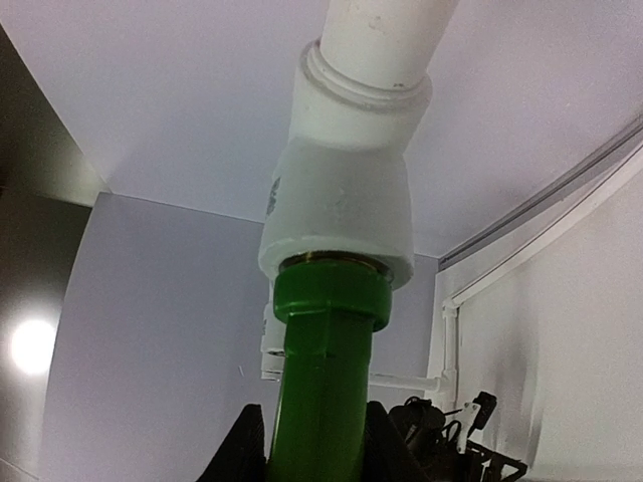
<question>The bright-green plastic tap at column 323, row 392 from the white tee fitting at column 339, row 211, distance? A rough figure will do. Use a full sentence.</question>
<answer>The distance from the bright-green plastic tap at column 323, row 392 to the white tee fitting at column 339, row 211 is 4 cm.</answer>
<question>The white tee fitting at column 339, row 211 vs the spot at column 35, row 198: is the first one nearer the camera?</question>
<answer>yes</answer>
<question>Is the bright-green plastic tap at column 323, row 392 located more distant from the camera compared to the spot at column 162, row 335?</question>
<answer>no</answer>
